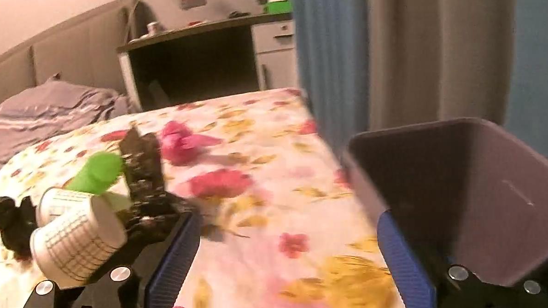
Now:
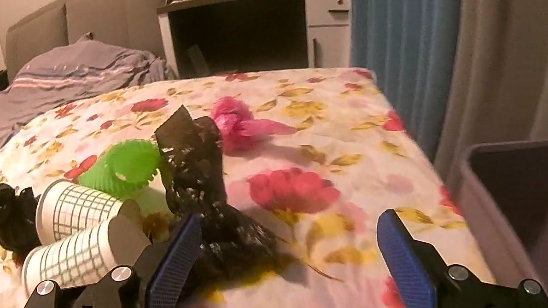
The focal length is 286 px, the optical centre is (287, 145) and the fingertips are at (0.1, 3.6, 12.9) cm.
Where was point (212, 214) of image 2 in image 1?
[155, 196]
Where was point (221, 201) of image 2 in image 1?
[162, 187]
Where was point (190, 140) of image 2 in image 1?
[141, 148]
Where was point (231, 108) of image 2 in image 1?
[175, 129]
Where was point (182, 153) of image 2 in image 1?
[136, 156]
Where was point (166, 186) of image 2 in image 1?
[128, 185]
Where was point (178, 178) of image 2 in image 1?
[134, 173]
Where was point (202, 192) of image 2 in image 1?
[150, 182]
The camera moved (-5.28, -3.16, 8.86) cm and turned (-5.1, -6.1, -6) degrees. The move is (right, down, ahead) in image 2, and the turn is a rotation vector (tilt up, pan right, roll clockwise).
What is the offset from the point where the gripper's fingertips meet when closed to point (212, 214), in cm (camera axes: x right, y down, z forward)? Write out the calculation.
In image 1: (155, 196)
Lens distortion: significant, but it mostly cancels in the depth
Corrected for the turn = (155, 196) rotated by (5.1, 6.1, 6) degrees = (188, 157)
Disparity in y = 157 − 214 = -57 px
Pixels from centre = 157 − 145 = 12 px
Depth = (focal length × move down − pixels from centre × move ahead) / disparity = (286 × (-3.16) − 12 × 8.86) / (-57) = (-903.76 − 106.32) / (-57) = -1010.08 / (-57) = 17.7 cm
Right of the camera ≈ -4.8 cm
Down from the camera ≈ 4.5 cm
From the fingertips = (right, down, depth) − fingertips = (-4.8, 4.5, 17.7) − (0.1, 3.6, 12.9) = (-4.9, 0.9, 4.8) cm
Between the fingers? no
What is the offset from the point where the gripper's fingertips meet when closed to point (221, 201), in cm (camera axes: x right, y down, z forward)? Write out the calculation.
In image 1: (162, 187)
Lens distortion: small
Corrected for the turn = (162, 187) rotated by (5.1, 6.1, 6) degrees = (195, 149)
Disparity in y = 149 − 201 = -52 px
Pixels from centre = 149 − 145 = 4 px
Depth = (focal length × move down − pixels from centre × move ahead) / disparity = (286 × (-3.16) − 4 × 8.86) / (-52) = (-903.76 − 35.44) / (-52) = -939.2 / (-52) = 18.1 cm
Right of the camera ≈ -4.3 cm
Down from the camera ≈ 3.7 cm
From the fingertips = (right, down, depth) − fingertips = (-4.3, 3.7, 18.1) − (0.1, 3.6, 12.9) = (-4.4, 0.1, 5.2) cm
Between the fingers? no
